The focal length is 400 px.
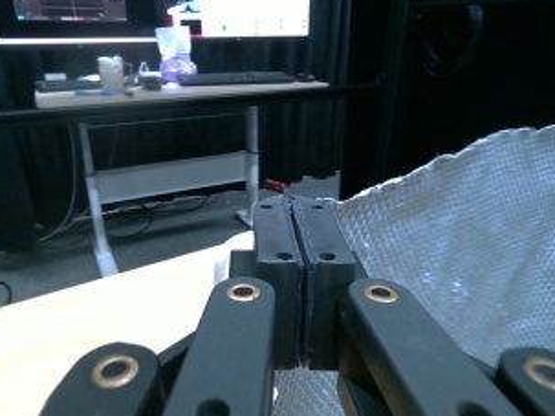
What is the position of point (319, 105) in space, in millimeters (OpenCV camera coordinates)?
(256, -636, 2488)

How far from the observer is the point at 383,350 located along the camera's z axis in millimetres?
60

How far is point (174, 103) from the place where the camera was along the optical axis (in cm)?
110.1

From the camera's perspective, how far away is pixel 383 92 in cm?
149.2

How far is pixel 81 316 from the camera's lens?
17.60 inches

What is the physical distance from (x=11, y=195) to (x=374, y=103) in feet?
4.494

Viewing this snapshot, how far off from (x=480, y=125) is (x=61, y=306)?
1.342 m

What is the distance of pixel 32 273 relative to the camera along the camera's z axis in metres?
1.567

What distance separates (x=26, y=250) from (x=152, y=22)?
3.280 feet

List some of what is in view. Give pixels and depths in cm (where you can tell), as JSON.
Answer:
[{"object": "cloth", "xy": [502, 253]}, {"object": "keyboard", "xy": [237, 77], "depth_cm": 151.7}]

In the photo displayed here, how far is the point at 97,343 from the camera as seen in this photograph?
0.412 metres

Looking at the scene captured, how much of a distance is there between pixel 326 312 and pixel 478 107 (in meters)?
1.462

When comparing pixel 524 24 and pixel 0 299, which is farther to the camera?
pixel 0 299

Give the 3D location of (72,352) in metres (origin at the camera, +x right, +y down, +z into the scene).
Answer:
(-0.213, 0.151, 0.398)

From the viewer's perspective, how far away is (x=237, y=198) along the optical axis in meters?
2.328

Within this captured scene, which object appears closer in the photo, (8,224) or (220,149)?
(8,224)

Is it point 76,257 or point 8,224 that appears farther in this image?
point 76,257

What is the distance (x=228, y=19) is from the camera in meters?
1.611
